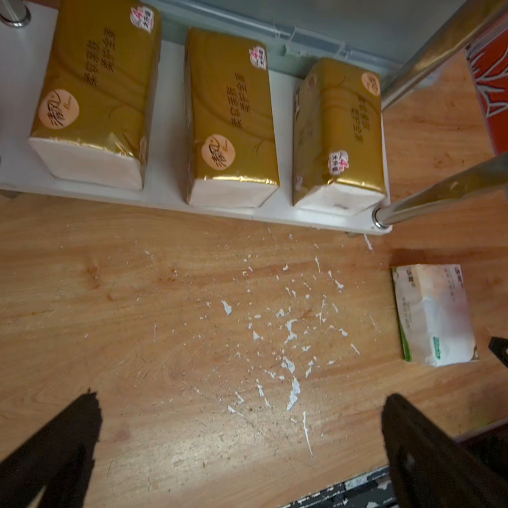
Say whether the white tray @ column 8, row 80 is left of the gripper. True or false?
True
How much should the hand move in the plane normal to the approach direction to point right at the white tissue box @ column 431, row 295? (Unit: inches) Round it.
Right 11in and down 6in
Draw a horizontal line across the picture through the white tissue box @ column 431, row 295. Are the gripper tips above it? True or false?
False
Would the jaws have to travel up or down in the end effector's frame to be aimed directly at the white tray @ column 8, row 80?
Up
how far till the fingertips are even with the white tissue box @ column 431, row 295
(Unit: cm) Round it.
27cm
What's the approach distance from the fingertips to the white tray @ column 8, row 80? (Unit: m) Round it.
0.26m
